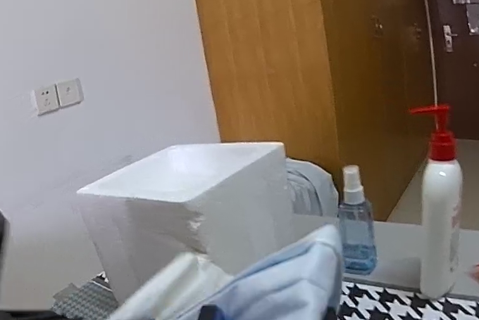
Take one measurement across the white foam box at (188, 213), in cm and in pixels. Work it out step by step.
Real size ≈ 23.1 cm
Endpoints: (91, 238), (287, 189)
Size in the image = √((287 - 91)² + (238 - 189)²) = 202 px
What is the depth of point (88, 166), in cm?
122.6
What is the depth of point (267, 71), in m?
1.515
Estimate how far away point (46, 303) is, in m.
1.129
